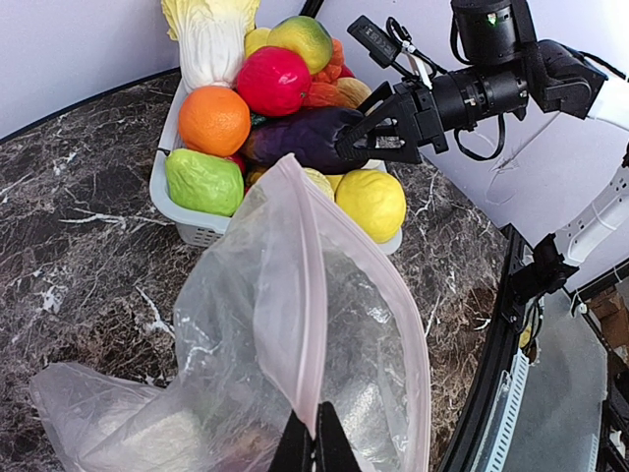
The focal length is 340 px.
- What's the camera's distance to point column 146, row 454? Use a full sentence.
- Relative to the camera, point column 146, row 454 sits at a depth of 22.5 cm.
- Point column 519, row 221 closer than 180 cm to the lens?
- Yes.
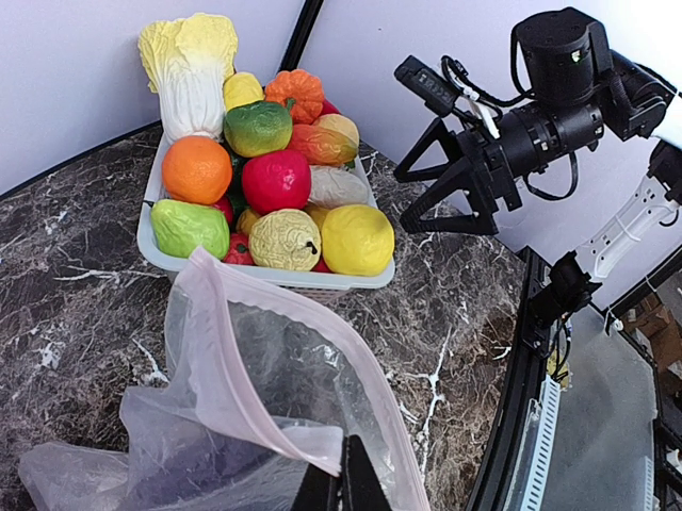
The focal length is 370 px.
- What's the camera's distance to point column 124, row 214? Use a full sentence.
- Relative to the camera, point column 124, row 214 sits at a depth of 42.4 cm.
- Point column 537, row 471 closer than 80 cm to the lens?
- Yes.
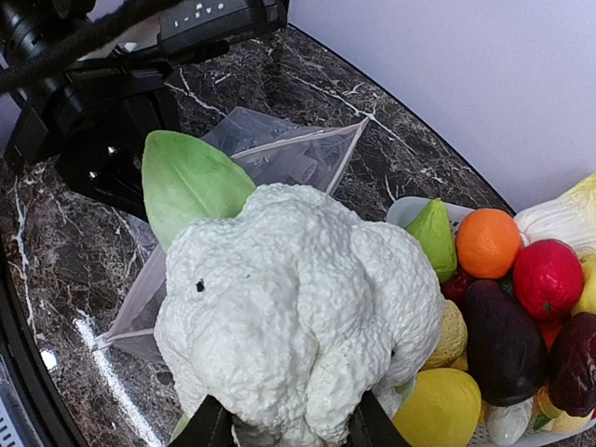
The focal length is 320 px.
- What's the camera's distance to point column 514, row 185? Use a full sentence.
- Relative to the camera, point column 514, row 185 sits at a depth of 47.6 cm.
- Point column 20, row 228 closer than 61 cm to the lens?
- Yes.
